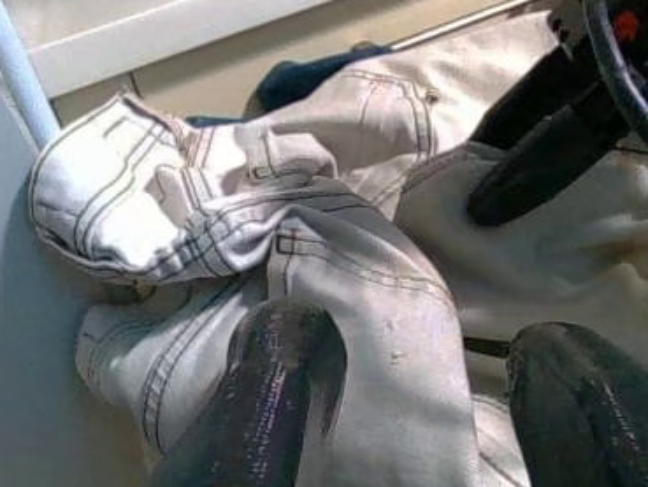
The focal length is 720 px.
What's the z-distance of the spot at pixel [406, 157] from the camera?

14.5 in

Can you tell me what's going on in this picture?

Dark gripper fingers are positioned over a crumpled heap of pale clothing with dark stitching, lit by bright light, with a bit of blue fabric behind it.

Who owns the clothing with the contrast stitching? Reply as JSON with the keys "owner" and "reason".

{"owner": null, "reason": "The photo does not show who the clothing belongs to."}

Camera-to-garment at [318, 259] range?

10.4 in

Guess how far the spot at pixel [578, 280] is from the lens.

11.0 in

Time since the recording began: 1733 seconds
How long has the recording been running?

It has been running for 1733 seconds.

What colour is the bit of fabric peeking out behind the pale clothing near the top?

It is dark blue.

